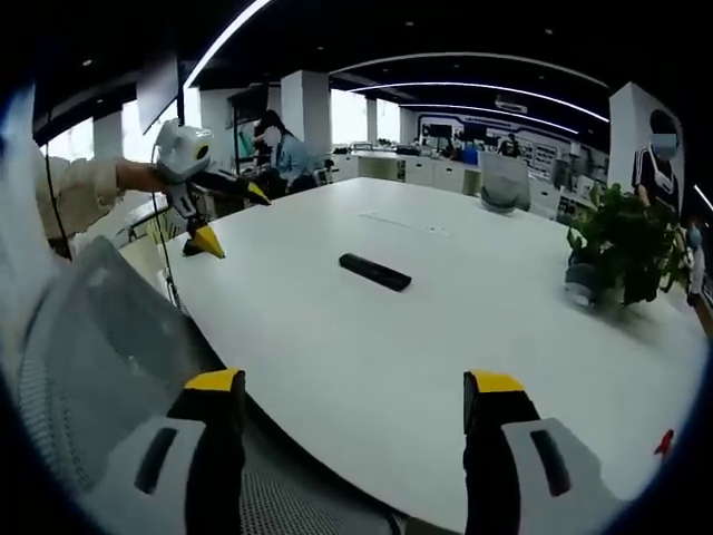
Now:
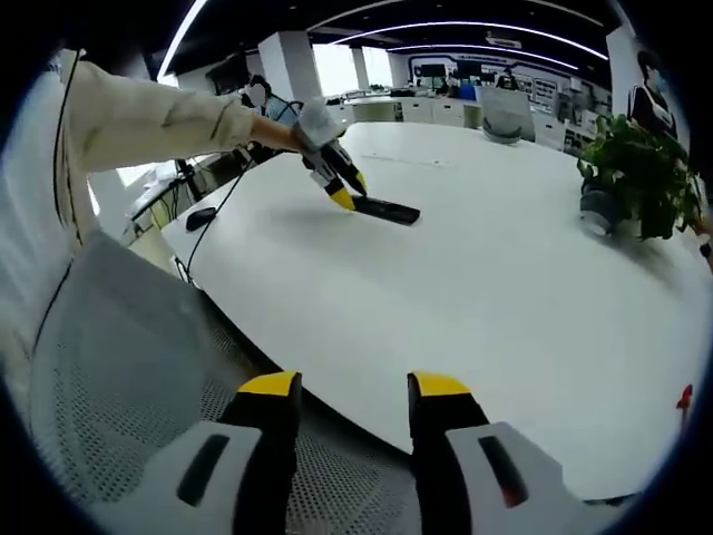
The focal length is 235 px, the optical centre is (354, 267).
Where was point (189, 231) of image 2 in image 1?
[186, 255]
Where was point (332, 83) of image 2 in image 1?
[342, 131]
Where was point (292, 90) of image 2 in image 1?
[304, 132]
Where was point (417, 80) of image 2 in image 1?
[423, 139]
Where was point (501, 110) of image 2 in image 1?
[501, 177]
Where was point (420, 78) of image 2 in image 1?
[427, 137]
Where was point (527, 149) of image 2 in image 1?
[521, 219]
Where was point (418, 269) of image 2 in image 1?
[403, 333]
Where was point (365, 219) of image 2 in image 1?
[359, 279]
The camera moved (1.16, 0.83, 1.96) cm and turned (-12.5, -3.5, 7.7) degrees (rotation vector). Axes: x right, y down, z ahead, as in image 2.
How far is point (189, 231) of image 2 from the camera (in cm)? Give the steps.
Same point in image 1: (186, 255)
Lens distortion: too large to triangulate
Estimated depth: about 53.4 cm
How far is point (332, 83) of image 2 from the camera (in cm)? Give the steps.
Same point in image 1: (342, 131)
Lens distortion: too large to triangulate
Estimated depth: about 405.6 cm
